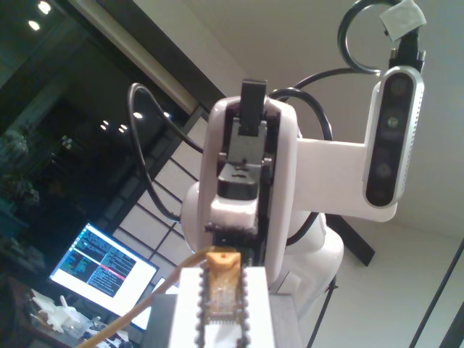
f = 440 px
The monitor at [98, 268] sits 2.02 m from the camera.
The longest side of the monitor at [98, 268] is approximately 0.43 m.
